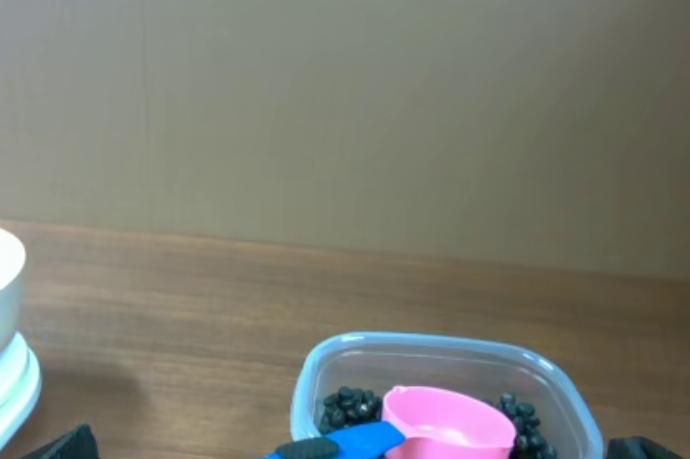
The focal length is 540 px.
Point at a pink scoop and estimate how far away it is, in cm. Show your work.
Position in the image: (418, 405)
Endpoints: (384, 419), (513, 438)
Size in the image = √((513 − 384)² + (438 − 419)²) = 130 px
Real size ≈ 7.3 cm
Distance from the camera = focal length × real size ÷ size in the image = 540 × 7.3 ÷ 130 = 30.3 cm
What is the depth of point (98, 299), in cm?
48.3
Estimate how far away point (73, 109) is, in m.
0.574
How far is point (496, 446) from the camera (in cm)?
28.7
